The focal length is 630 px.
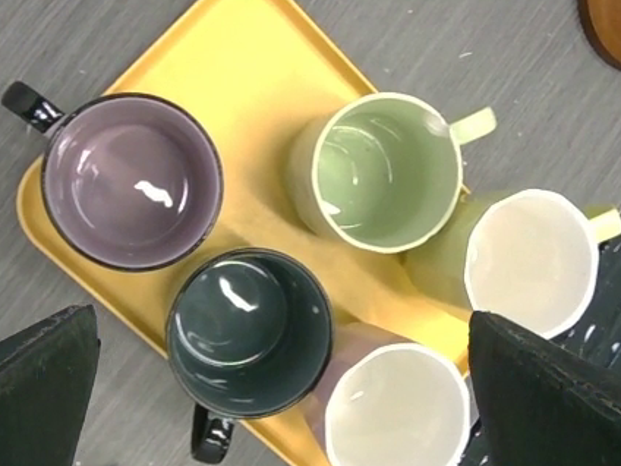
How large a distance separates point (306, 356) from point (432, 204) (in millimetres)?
115

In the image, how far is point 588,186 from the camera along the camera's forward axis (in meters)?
0.49

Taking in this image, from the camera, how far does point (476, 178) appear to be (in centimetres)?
46.2

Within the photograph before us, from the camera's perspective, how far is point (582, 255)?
0.36 metres

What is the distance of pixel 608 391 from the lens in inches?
3.67

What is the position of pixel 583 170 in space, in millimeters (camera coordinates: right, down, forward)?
(207, -47, 486)

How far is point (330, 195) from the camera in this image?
42.8cm

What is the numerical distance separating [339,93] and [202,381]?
0.21 meters

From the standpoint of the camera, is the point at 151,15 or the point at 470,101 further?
the point at 470,101

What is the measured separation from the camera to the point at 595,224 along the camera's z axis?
369 millimetres

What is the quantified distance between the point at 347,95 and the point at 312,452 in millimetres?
246

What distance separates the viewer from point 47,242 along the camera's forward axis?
0.39 meters

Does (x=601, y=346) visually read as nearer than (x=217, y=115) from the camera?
No

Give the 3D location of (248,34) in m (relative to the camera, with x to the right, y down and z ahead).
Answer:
(-0.041, -0.129, 0.414)

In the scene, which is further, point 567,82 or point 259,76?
point 567,82

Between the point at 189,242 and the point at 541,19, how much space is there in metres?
0.31

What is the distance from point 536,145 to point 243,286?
0.24m

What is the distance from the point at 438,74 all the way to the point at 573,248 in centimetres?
16.3

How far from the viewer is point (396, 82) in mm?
443

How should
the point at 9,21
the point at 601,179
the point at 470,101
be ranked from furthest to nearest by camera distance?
the point at 601,179
the point at 470,101
the point at 9,21

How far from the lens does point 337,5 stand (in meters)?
0.43

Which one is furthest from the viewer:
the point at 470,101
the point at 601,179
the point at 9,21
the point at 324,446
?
the point at 601,179

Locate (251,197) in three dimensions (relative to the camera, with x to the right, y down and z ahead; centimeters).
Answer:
(-3.9, -2.4, 41.9)
